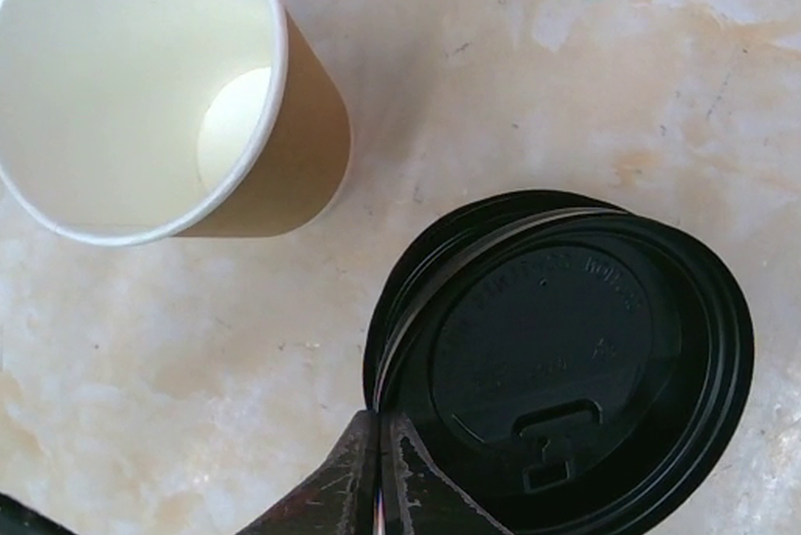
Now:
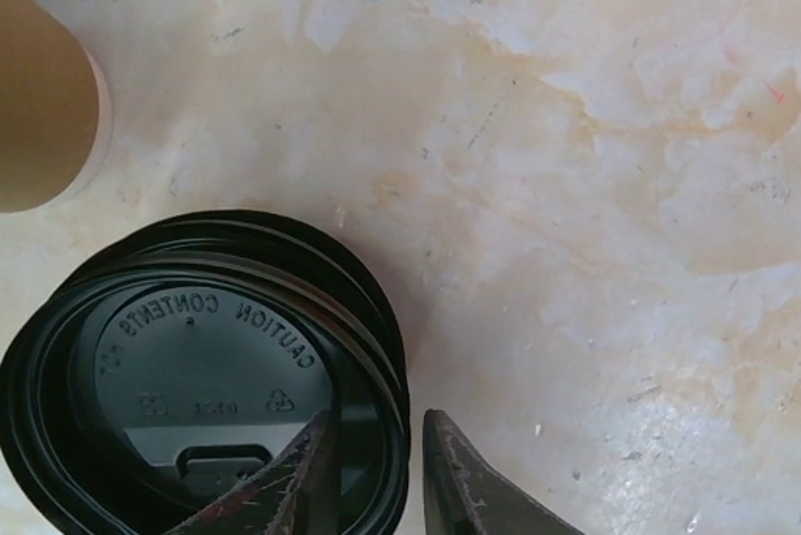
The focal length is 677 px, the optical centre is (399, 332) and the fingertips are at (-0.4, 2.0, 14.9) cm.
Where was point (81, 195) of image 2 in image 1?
[330, 216]
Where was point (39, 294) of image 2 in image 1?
[297, 310]
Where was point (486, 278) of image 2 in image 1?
[741, 238]
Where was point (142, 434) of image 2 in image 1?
[473, 414]
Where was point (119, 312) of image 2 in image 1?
[471, 289]
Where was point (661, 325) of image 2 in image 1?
out of view
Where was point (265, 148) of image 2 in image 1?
[504, 147]
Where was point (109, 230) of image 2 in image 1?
[359, 242]
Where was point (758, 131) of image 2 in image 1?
out of view
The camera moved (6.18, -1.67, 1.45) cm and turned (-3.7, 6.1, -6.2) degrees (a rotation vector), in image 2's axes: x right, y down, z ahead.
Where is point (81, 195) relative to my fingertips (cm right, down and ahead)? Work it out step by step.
In image 1: (330, 216)
Lens distortion: small
Without the rotation = (330, 216) rotated by (3.7, -6.1, 6.2) degrees = (271, 157)
Shift in x = 271 − 81 = 190 px
Pixels from centre = 271 − 399 = -128 px
Depth = (focal length × move right − pixels from centre × move ahead) ÷ shift = (677 × 6.18 − (-128) × 1.45) ÷ 190 = (4183.86 − (-185.6)) ÷ 190 = 4369.46 ÷ 190 = 23.0 cm
Right of the camera = (x − centre x) × depth ÷ focal length = (81 − 399) × 23.0 ÷ 677 = -10.8 cm
Down from the camera = (y − centre y) × depth ÷ focal length = (195 − 332) × 23.0 ÷ 677 = -4.7 cm
Offset = (right, down, depth) − fingertips = (-10.8, -4.7, 23.0) − (-0.4, 2.0, 14.9) = (-10.4, -6.7, 8.1) cm
Is that point where the fingertips would close? no
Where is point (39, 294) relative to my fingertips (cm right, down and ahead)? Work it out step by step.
In image 1: (297, 310)
Lens distortion: small
Without the rotation = (297, 310) rotated by (3.7, -6.1, 6.2) degrees = (227, 250)
Shift in x = 227 − 39 = 188 px
Pixels from centre = 227 − 399 = -172 px
Depth = (focal length × move right − pixels from centre × move ahead) ÷ shift = (677 × 6.18 − (-172) × 1.45) ÷ 188 = (4183.86 − (-249.4)) ÷ 188 = 4433.26 ÷ 188 = 23.6 cm
Right of the camera ≈ -12.7 cm
Down from the camera ≈ -1.3 cm
Offset = (right, down, depth) − fingertips = (-12.7, -1.3, 23.6) − (-0.4, 2.0, 14.9) = (-12.3, -3.3, 8.7) cm
Is that point where the fingertips would close? no
